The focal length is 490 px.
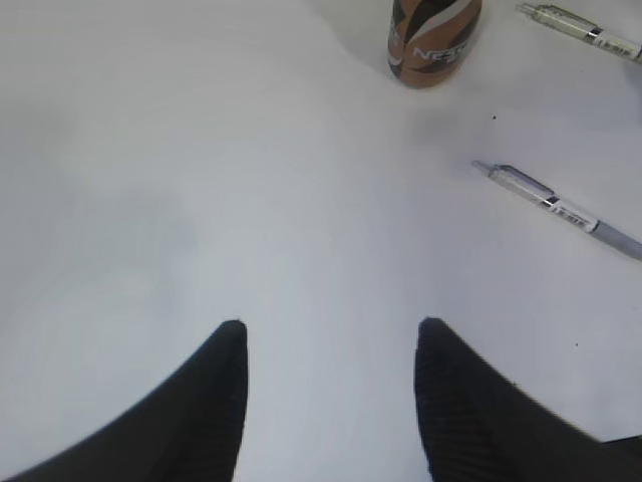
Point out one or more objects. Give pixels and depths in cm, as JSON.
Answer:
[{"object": "coffee bottle", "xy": [432, 40], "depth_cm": 31.5}]

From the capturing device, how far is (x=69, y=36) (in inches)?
16.39

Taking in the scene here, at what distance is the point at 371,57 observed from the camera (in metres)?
0.398

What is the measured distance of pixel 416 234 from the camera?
0.377 meters

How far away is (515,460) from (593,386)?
34.5cm

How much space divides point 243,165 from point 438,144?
154 millimetres

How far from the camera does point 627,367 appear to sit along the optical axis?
35.6 cm

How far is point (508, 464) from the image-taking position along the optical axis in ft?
0.220

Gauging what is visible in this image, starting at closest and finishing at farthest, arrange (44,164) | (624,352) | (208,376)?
(208,376)
(624,352)
(44,164)

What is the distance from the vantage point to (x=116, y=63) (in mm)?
410

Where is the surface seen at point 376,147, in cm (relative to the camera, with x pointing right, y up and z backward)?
(4.3, 6.1, -38.8)

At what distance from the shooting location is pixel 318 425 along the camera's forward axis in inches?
14.30

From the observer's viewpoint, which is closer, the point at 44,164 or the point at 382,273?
the point at 382,273

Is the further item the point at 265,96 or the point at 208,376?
the point at 265,96

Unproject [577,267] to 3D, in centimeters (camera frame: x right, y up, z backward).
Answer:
(18.8, -3.2, -36.7)

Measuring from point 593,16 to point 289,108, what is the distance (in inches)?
9.82

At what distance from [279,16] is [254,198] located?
15.2cm

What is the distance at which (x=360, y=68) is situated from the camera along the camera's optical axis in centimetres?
39.7
